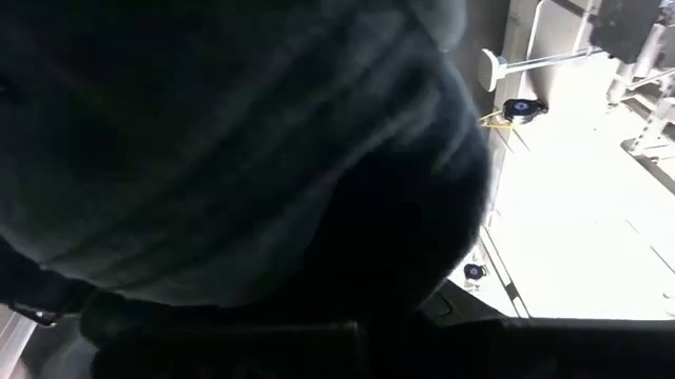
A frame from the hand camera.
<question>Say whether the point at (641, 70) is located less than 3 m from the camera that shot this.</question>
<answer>yes</answer>
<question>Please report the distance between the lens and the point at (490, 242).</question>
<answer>Around 3.04 m.</answer>
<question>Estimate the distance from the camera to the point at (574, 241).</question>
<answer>Its depth is about 2.93 m.</answer>
